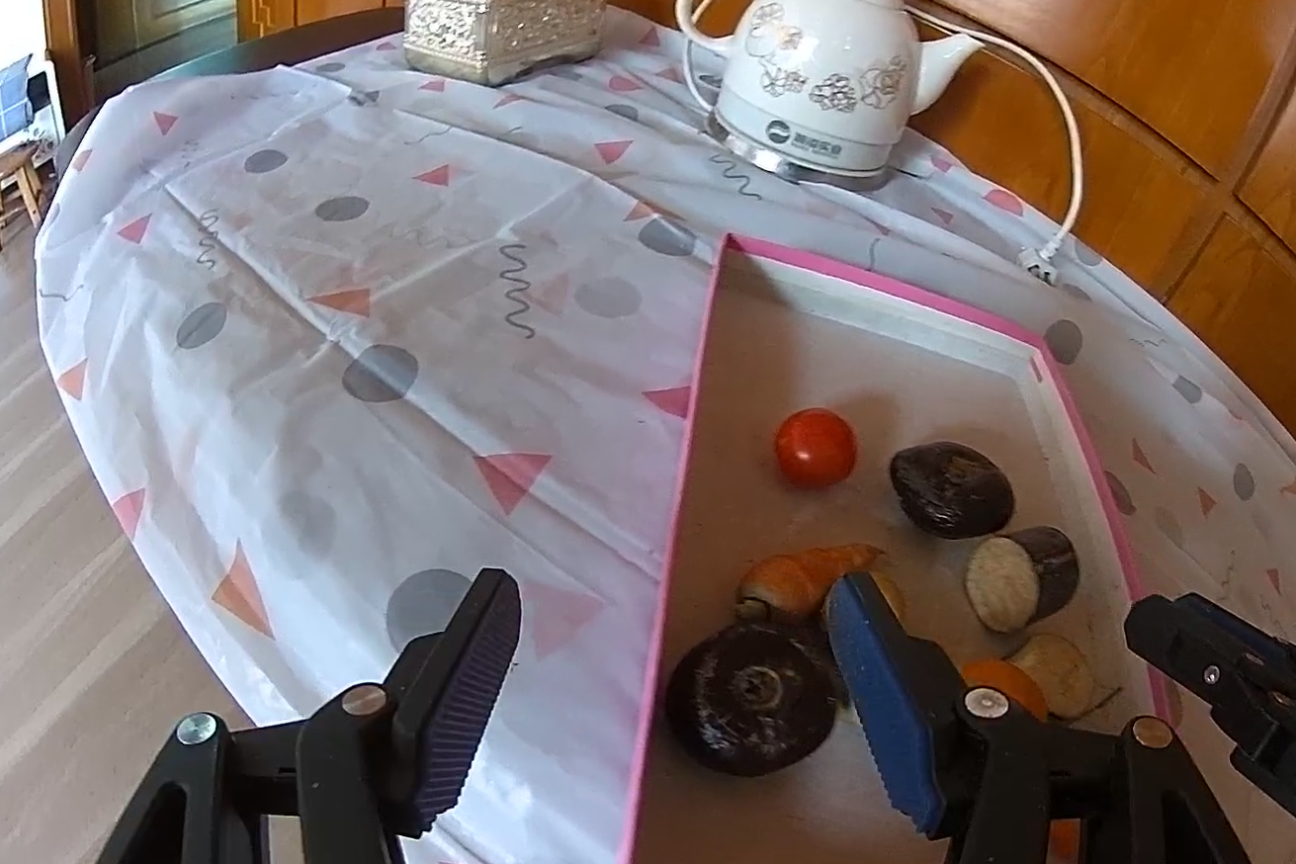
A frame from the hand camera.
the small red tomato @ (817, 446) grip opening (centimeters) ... 3
